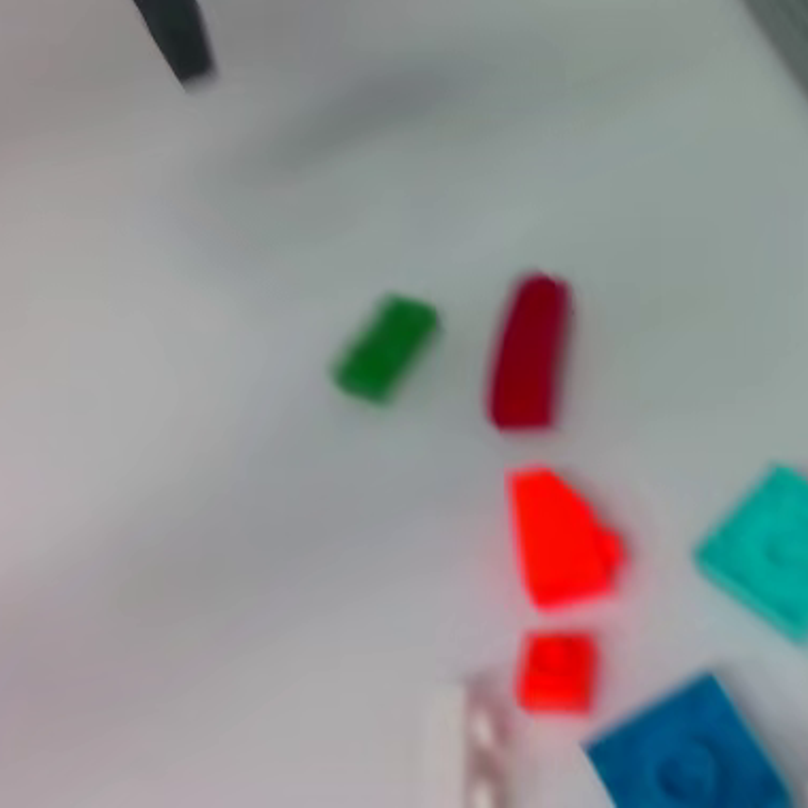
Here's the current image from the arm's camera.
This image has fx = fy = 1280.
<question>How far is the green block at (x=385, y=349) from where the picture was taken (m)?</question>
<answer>That's 0.360 m.</answer>
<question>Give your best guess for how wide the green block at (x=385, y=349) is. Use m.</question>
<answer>roughly 0.018 m</answer>
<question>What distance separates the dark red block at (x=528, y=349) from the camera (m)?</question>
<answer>The depth is 0.344 m.</answer>
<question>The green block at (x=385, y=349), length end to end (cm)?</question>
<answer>Best guess, 3.3 cm.</answer>
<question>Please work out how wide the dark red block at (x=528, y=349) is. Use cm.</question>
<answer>roughly 1.8 cm</answer>
